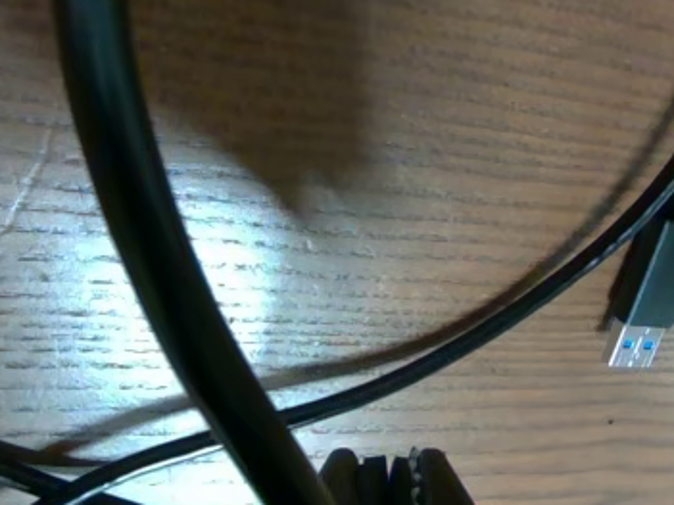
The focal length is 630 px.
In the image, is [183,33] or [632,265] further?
[632,265]

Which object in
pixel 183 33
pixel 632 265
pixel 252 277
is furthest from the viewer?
pixel 632 265

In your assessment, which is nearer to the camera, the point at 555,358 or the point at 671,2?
the point at 671,2

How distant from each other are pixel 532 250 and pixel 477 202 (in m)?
0.02

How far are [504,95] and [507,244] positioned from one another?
0.109ft

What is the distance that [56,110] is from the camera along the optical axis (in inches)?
3.88

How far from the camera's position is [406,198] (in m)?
0.12

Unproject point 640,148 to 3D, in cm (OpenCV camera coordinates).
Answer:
(6.4, -2.2, 12.7)

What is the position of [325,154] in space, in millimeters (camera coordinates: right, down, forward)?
(-2, -17, 112)

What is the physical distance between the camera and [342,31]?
0.10 meters

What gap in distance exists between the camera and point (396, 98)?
110mm

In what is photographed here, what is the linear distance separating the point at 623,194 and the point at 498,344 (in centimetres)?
4.4

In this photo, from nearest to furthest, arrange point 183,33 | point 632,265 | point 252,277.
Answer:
point 183,33
point 252,277
point 632,265

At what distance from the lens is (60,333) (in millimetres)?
118

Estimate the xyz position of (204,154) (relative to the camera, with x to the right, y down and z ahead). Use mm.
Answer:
(-22, -16, 107)

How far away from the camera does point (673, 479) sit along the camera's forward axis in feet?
0.64

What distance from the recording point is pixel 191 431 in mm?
137

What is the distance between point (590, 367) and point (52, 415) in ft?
0.41

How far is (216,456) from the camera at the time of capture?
5.61 inches

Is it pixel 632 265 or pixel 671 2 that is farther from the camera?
pixel 632 265

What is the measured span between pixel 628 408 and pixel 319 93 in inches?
5.06

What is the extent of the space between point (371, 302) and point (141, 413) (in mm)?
53

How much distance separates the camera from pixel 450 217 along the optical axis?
0.409 ft
